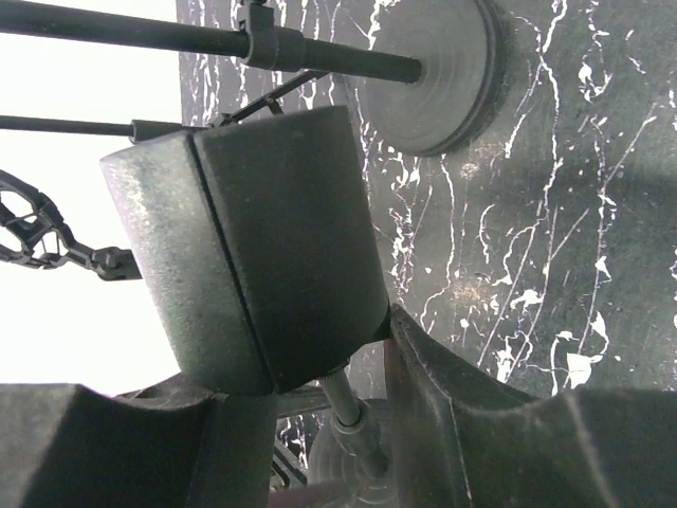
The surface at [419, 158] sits 12.6 inches from the camera.
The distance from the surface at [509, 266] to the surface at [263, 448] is 8.6 inches.
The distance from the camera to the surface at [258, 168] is 2.7 inches.
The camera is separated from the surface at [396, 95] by 12.1 inches.
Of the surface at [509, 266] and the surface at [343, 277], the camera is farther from the surface at [509, 266].
